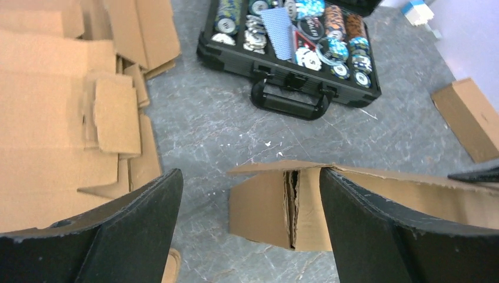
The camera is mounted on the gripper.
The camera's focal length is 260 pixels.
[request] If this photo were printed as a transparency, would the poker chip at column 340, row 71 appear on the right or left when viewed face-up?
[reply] Right.
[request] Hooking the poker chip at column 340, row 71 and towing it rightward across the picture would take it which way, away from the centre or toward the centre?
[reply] Away from the centre.
